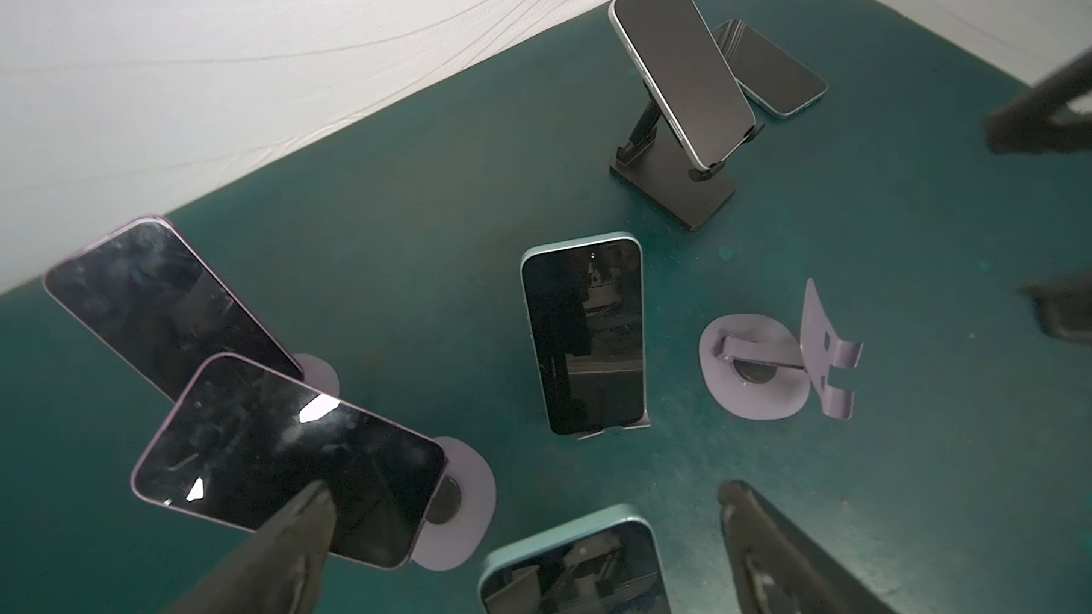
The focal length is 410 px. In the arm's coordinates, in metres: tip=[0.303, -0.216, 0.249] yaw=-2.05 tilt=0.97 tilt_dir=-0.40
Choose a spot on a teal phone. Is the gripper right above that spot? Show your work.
Teal phone: pixel (573, 594)
Where the gripper would land: (557, 514)
Offset right in the picture ≈ 0.011 m
Offset up in the picture ≈ -0.026 m
Picture right, in the arm's axes = (cos(yaw), sin(yaw)) = (cos(-2.05), sin(-2.05)) = (-0.461, -0.887)
Picture up, in the arm's axes = (-sin(yaw), cos(yaw)) = (0.887, -0.461)
Move = offset right × picture right + offset up × picture up = 0.011 × (-0.461, -0.887) + (-0.026) × (0.887, -0.461) = (-0.028, 0.002) m
New position = tip + move = (0.303, -0.216) + (-0.028, 0.002) = (0.275, -0.214) m
Length of the move = √((-0.028)² + 0.002²) = 0.028 m
Lined up (within 0.02 m)? 0.028 ≥ 0.02, so no
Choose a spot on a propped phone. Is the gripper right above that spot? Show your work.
Propped phone: pixel (581, 278)
Where the gripper would land: (557, 514)
Offset right in the picture ≈ 0.025 m
Offset up in the picture ≈ 0.113 m
Picture right, in the arm's axes = (cos(yaw), sin(yaw)) = (cos(-2.05), sin(-2.05)) = (-0.461, -0.887)
Picture up, in the arm's axes = (-sin(yaw), cos(yaw)) = (0.887, -0.461)
Move = offset right × picture right + offset up × picture up = 0.025 × (-0.461, -0.887) + 0.113 × (0.887, -0.461) = (0.089, -0.074) m
New position = tip + move = (0.303, -0.216) + (0.089, -0.074) = (0.392, -0.290) m
Length of the move = √(0.089² + (-0.074)²) = 0.116 m
Lined up (within 0.02 m)? 0.116 ≥ 0.02, so no
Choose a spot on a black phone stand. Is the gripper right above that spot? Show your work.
Black phone stand: pixel (658, 170)
Where the gripper would land: (557, 514)
Offset right in the picture ≈ 0.119 m
Offset up in the picture ≈ 0.295 m
Picture right, in the arm's axes = (cos(yaw), sin(yaw)) = (cos(-2.05), sin(-2.05)) = (-0.461, -0.887)
Picture up, in the arm's axes = (-sin(yaw), cos(yaw)) = (0.887, -0.461)
Move = offset right × picture right + offset up × picture up = 0.119 × (-0.461, -0.887) + 0.295 × (0.887, -0.461) = (0.207, -0.242) m
New position = tip + move = (0.303, -0.216) + (0.207, -0.242) = (0.510, -0.458) m
Length of the move = √(0.207² + (-0.242)²) = 0.318 m
Lined up (within 0.02 m)? 0.318 ≥ 0.02, so no
